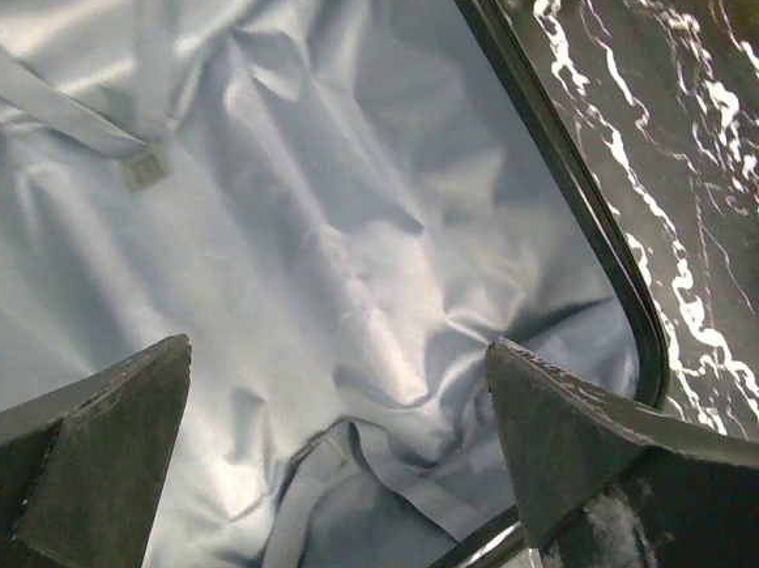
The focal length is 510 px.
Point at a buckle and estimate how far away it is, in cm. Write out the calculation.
Position in the image: (143, 165)
Endpoints: (124, 178), (165, 157)
Span in the image = sqrt((165 - 124)^2 + (178 - 157)^2) = 46 px
Actual span: about 3.1 cm
Depth = focal length * actual span / span in the image = 510 * 3.1 / 46 = 34.4 cm
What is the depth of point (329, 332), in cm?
36.6
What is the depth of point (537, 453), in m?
0.109
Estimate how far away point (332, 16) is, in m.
0.372
